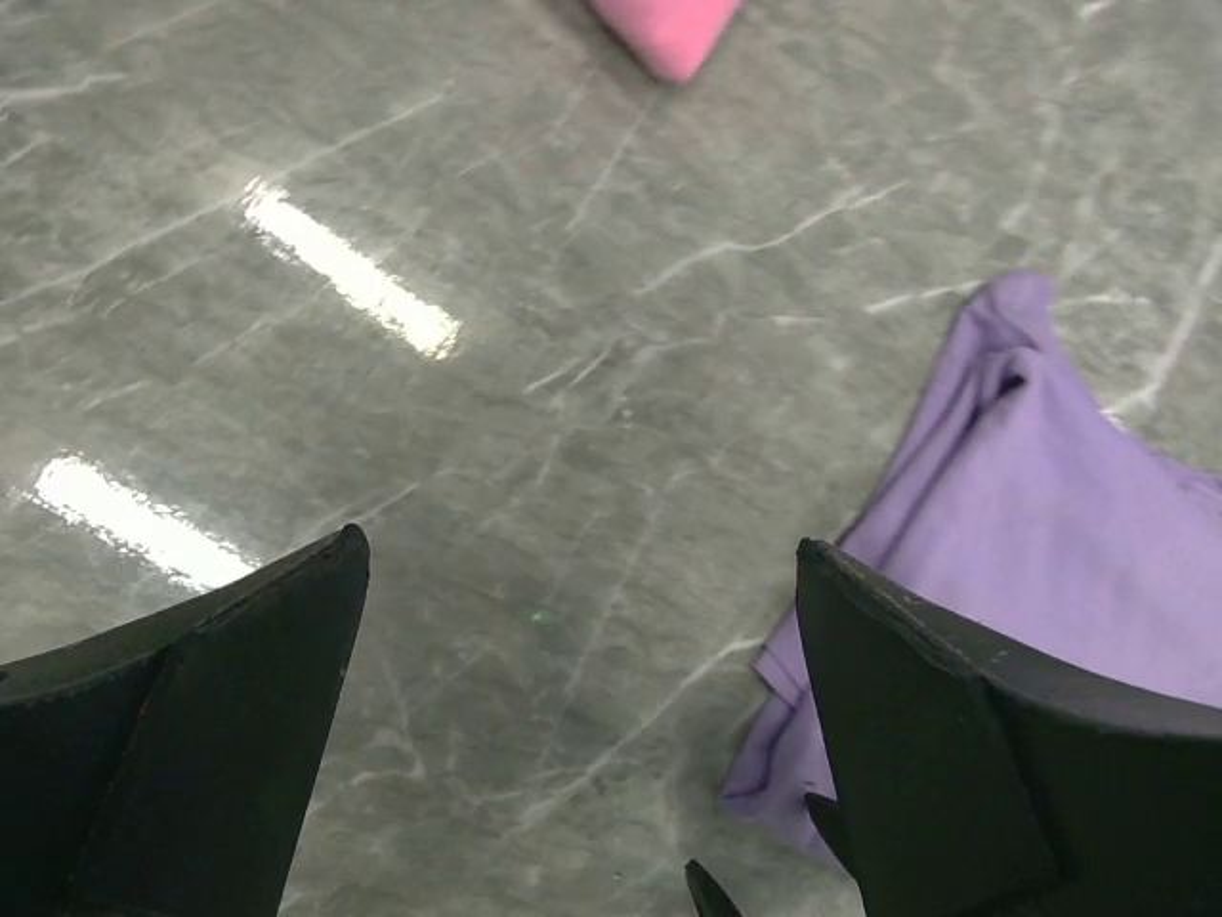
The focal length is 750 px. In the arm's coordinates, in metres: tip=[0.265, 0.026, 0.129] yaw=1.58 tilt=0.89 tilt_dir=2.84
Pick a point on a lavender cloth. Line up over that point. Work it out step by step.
Lavender cloth: pixel (1016, 511)
Going straight down, the gripper lands at: (470, 497)
Gap right in the picture: about 0.233 m
Gap up in the picture: about -0.009 m
Picture right, in the arm's axes = (cos(yaw), sin(yaw)) = (cos(1.58), sin(1.58)) = (-0.009, 1.000)
Picture up, in the arm's axes = (-sin(yaw), cos(yaw)) = (-1.000, -0.009)
Move = gap right * picture right + gap up * picture up = 0.233 * (-0.009, 1.000) + (-0.009) * (-1.000, -0.009) = (0.007, 0.233) m
New position = tip + move = (0.265, 0.026) + (0.007, 0.233) = (0.272, 0.259) m
Distance to move = sqrt(0.007^2 + 0.233^2) = 0.233 m
Lined up to begin with (within 0.02 m)? 0.233 >= 0.02, so no
